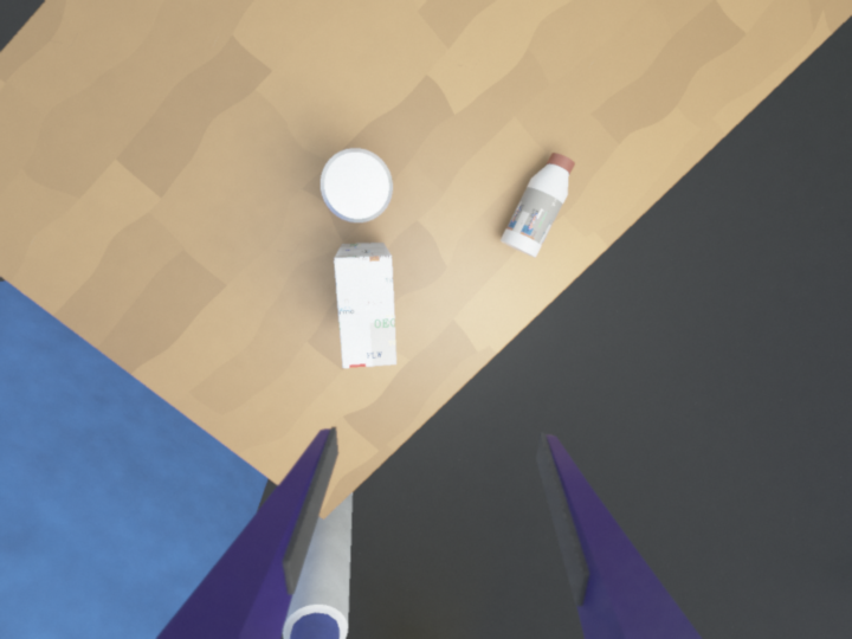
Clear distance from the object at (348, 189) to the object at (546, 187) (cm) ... 14.4 centimeters
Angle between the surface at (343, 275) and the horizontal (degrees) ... 0 degrees
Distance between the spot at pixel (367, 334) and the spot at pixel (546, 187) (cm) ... 27.0 centimeters
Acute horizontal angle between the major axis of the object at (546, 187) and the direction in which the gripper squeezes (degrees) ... 65 degrees
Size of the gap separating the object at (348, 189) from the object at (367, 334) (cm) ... 2.8 centimeters
